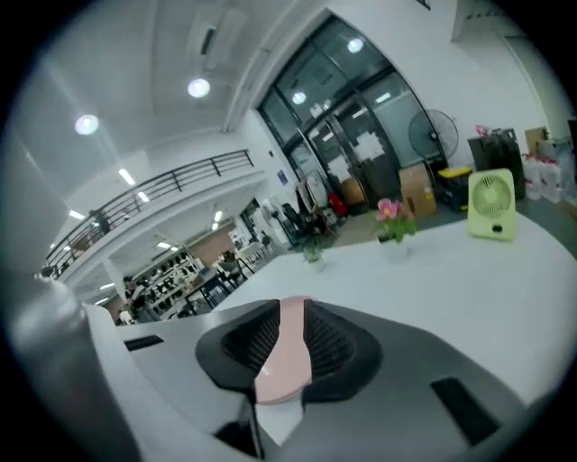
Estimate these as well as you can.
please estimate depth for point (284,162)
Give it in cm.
465.4 cm
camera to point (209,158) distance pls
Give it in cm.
437.9 cm
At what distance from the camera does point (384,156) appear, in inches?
107.2 in
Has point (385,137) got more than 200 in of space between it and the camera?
no
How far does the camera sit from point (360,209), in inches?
155.7 in
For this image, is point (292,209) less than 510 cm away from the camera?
yes
